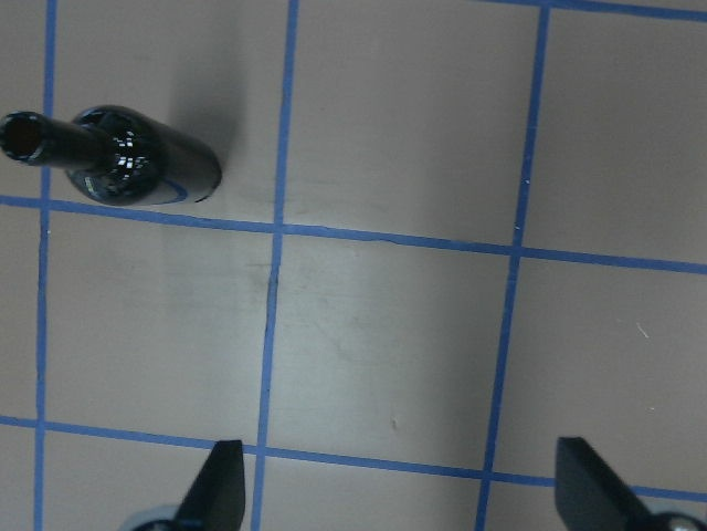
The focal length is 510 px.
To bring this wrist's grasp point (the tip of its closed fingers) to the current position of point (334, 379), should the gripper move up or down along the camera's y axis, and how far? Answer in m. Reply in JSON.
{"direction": "down", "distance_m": 0.062}

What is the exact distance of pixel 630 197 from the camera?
50.4 cm

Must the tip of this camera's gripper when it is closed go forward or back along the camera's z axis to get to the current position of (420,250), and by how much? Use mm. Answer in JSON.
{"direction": "forward", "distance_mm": 356}

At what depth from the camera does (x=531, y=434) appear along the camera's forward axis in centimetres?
53.4

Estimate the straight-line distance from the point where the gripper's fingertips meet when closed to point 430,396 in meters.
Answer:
0.39

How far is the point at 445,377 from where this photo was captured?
53.0 cm

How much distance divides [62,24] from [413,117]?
36.0 cm

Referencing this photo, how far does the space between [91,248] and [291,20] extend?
0.31 metres

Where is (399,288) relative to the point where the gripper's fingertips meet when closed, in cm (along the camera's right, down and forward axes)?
(3.0, -3.4, 36.1)

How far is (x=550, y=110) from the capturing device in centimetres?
49.7

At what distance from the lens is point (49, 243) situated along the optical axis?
1.734 ft

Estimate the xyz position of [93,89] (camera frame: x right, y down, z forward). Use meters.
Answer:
(-0.265, -0.175, 0.509)

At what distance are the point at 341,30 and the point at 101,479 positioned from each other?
1.755 ft

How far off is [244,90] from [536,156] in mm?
295

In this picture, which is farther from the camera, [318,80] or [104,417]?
[104,417]

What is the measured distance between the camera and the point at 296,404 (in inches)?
21.20

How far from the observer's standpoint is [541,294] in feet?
1.70

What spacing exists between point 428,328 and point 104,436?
0.37 meters

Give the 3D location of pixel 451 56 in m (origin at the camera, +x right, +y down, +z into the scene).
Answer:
(0.090, -0.201, 0.494)

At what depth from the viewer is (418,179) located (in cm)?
50.9

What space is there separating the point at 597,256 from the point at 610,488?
439 mm

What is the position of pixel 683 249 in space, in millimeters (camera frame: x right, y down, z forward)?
(324, -15, 508)

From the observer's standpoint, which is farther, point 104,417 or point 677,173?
point 104,417

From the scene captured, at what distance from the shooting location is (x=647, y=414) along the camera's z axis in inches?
20.77

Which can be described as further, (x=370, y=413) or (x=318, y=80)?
(x=370, y=413)
